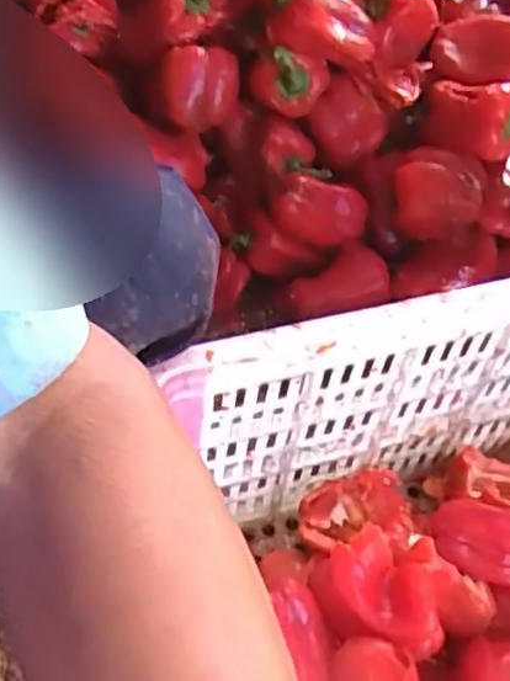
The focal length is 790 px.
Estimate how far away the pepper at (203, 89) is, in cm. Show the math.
Opposite edges: (198, 45), (198, 133)
Actual size ≈ 10.1 cm
Size in pixels = 133 − 45 = 88 px
Distance from the camera = focal length × actual size ÷ size in pixels = 790 × 10.1 ÷ 88 = 90.7 cm
